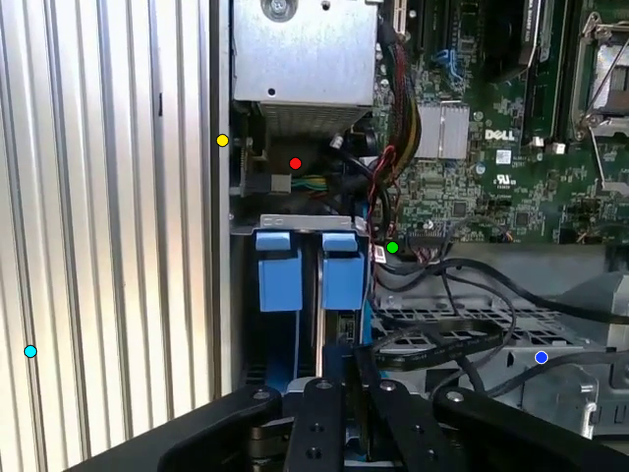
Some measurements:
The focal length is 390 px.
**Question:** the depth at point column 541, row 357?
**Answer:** 268mm

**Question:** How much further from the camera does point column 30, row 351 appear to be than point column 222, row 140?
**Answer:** 172mm

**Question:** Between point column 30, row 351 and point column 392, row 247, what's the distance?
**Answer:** 330mm

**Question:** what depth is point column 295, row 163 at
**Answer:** 315mm

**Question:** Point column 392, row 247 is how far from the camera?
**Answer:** 340mm

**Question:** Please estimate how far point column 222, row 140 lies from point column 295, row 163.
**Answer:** 153mm

